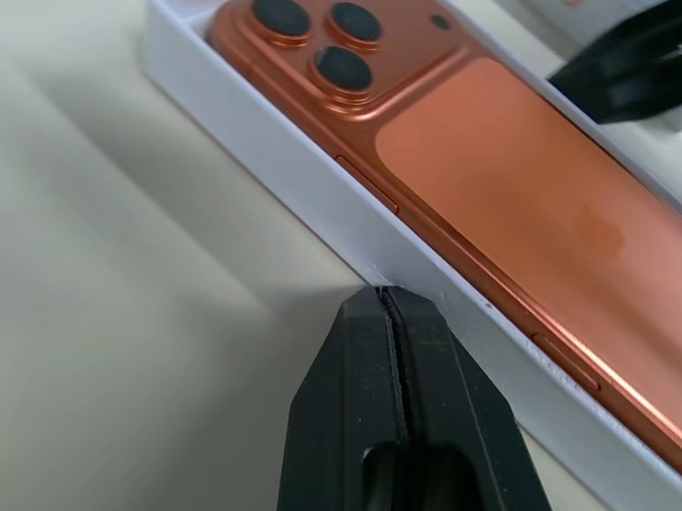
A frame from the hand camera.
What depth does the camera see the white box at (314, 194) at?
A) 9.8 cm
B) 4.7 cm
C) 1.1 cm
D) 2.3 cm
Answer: A
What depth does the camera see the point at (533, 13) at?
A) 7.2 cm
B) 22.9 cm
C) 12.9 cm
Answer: B
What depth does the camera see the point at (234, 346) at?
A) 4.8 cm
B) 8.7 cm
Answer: B
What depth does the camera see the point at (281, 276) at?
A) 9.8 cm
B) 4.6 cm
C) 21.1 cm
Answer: A
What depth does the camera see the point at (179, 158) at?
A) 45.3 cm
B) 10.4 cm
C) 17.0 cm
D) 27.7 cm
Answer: B
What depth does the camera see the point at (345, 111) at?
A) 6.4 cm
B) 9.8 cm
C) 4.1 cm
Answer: B
